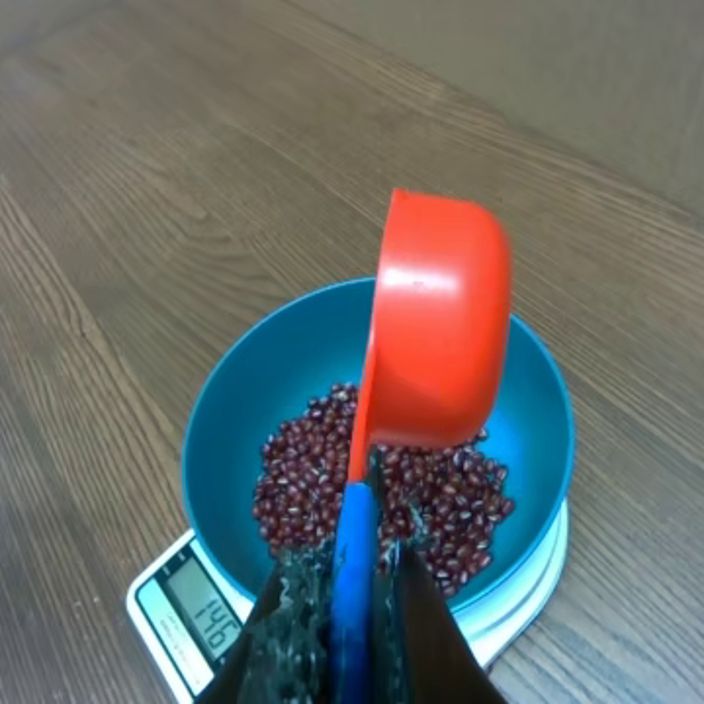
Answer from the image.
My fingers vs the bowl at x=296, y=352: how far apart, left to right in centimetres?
Left by 4.1 cm.
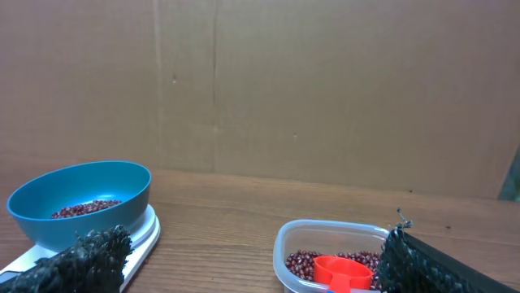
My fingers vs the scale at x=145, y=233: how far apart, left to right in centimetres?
Left by 16.2 cm.
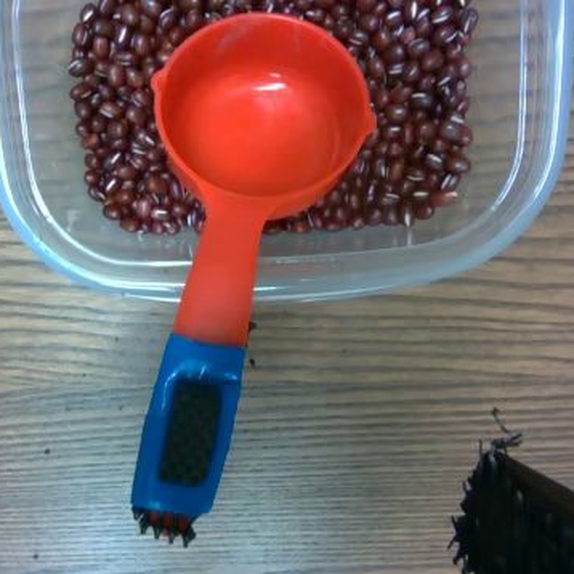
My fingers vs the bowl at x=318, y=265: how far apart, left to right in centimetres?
Right by 2.8 cm.
